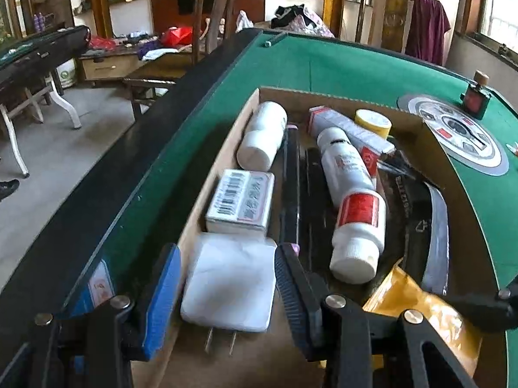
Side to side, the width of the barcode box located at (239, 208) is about 1.4 inches.
